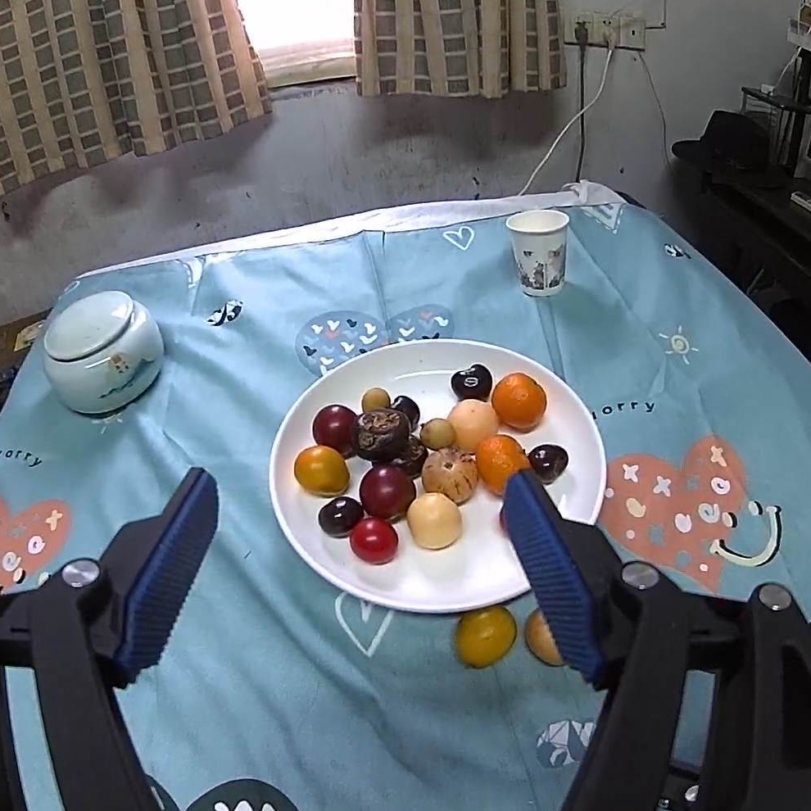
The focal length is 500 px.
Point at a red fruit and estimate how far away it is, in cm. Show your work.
Position in the image: (388, 490)
Edges: (369, 514), (401, 470)
Span in pixels = sqrt((401 - 369)^2 + (514 - 470)^2) = 54 px
True span: about 3.8 cm
Depth = focal length * true span / span in pixels = 500 * 3.8 / 54 = 35.2 cm
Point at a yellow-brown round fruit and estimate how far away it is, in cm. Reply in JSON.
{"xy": [483, 634], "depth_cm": 25.8}
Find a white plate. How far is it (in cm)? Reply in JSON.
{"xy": [479, 572], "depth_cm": 31.3}
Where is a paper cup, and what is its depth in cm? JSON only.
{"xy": [538, 235], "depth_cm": 50.1}
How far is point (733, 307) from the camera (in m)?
0.468
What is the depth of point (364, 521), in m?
0.327
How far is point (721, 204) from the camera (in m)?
1.004
